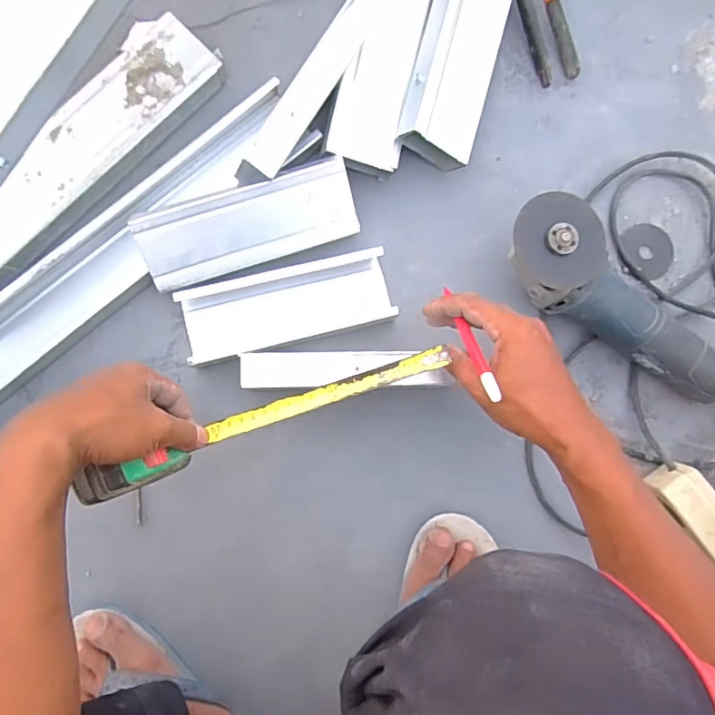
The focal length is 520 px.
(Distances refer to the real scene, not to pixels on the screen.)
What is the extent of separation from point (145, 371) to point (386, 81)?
0.386 meters

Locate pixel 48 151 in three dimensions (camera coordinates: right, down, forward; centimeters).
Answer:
(-31.0, -20.7, 51.3)

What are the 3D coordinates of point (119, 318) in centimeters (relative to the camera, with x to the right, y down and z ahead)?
(-25.2, -4.1, 53.8)

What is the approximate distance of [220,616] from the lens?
0.533 m

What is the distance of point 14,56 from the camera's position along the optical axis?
42.3 centimetres

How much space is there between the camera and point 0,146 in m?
0.379

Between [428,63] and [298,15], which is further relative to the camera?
[298,15]

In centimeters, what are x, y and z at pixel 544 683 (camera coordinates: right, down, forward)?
(5.2, 9.2, 14.4)

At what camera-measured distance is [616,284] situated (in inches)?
20.13

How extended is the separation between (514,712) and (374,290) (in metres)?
0.461

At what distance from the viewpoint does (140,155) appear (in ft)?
1.748

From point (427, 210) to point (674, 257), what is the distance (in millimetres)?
289

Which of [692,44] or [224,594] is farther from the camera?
[692,44]

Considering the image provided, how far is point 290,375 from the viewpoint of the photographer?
0.481 meters

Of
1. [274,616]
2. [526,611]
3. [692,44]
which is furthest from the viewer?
[692,44]

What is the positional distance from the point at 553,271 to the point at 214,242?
33.5 centimetres

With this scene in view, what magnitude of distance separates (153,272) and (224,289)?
0.073m

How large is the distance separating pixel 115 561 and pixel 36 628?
0.965 ft

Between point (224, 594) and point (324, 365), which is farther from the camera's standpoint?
point (224, 594)

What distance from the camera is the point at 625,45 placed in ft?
2.015

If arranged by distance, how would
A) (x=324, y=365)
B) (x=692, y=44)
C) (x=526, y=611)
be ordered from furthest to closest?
(x=692, y=44)
(x=324, y=365)
(x=526, y=611)

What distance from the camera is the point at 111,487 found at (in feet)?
1.148

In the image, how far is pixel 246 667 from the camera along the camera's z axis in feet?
1.694
